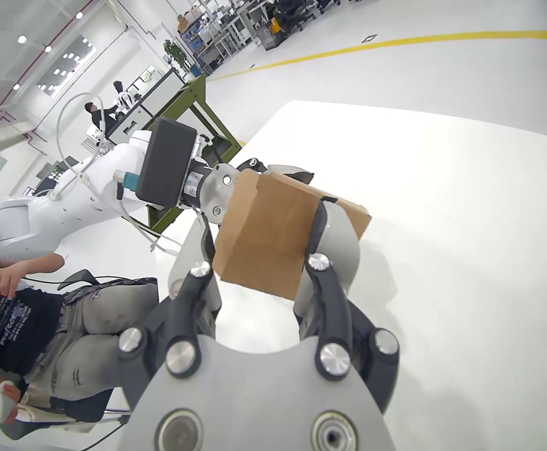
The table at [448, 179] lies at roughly 0.23 metres from the camera.
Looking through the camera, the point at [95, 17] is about 4.26 metres away.
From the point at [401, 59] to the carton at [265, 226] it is 2.07 metres.
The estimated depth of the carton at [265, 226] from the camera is 0.14 metres.
